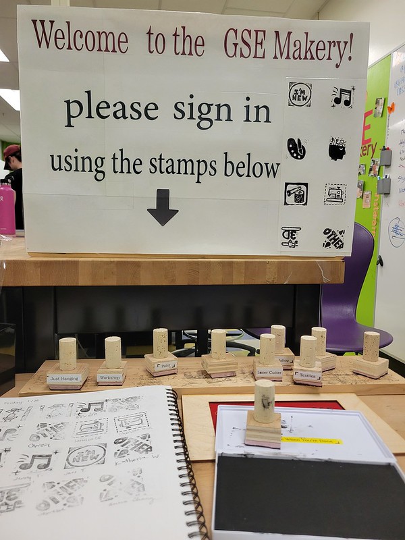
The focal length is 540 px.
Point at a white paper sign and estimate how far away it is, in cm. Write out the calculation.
Position in the image: (190, 132)
Edge pixels: (23, 124), (358, 140)
Span in the image = √((358 - 23)² + (140 - 124)²) = 335 px
Physical span ≈ 46.7 cm
Distance from the camera = focal length · physical span / span in the image = 540 · 46.7 / 335 = 75.3 cm
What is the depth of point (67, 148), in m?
0.739
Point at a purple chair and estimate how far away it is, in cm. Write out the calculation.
Position in the image: (348, 300)
Edge pixels: (341, 354), (359, 225)
Span in the image = √((359 - 341)² + (354 - 225)²) = 130 px
Physical span ≈ 37.3 cm
Distance from the camera = focal length · physical span / span in the image = 540 · 37.3 / 130 = 154.9 cm
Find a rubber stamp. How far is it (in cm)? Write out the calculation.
Position in the image: (264, 418)
Edge pixels: (264, 379), (264, 445)
Span in the image = 445 - 379 = 66 px
Physical span ≈ 7.2 cm
Distance from the camera = focal length · physical span / span in the image = 540 · 7.2 / 66 = 58.9 cm
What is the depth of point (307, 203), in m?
0.785
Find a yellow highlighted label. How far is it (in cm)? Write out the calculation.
Position in the image: (311, 440)
Edge pixels: (281, 439), (342, 441)
Span in the image = √((342 - 281)² + (441 - 439)²) = 61 px
Physical span ≈ 6.7 cm
Distance from the camera = focal length · physical span / span in the image = 540 · 6.7 / 61 = 59.3 cm
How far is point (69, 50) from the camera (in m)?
0.721
